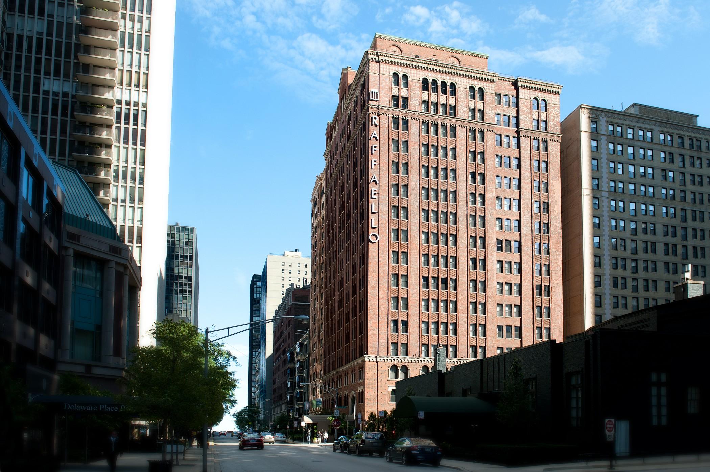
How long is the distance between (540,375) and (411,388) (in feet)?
67.2

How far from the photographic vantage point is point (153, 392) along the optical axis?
1396 inches

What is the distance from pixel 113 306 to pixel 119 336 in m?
2.64

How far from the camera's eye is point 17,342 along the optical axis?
130 feet

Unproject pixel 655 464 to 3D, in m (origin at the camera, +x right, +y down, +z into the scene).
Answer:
(13.29, 10.12, 31.94)

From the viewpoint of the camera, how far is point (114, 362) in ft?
186

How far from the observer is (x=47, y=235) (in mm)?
46938

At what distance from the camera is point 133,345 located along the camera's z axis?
6725 centimetres

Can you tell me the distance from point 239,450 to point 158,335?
2692 cm

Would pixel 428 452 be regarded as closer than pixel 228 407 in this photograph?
Yes

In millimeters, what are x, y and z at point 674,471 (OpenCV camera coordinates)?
(12404, 9160, 28078)

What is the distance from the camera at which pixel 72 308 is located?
173 feet

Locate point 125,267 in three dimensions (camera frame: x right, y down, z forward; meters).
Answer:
(-18.87, 2.60, 59.38)

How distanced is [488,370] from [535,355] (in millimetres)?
7024

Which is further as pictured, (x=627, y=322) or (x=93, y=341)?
(x=93, y=341)

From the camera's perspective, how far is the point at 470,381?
5075 cm

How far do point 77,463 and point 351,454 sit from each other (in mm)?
20453

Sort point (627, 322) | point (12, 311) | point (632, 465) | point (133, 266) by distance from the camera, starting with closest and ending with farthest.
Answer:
point (632, 465), point (12, 311), point (627, 322), point (133, 266)

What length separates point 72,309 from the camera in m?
52.9

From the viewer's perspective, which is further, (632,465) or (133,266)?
(133,266)

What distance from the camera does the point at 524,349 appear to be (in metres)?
43.2

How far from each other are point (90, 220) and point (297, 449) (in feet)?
85.9

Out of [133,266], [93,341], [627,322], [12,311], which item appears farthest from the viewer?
[133,266]
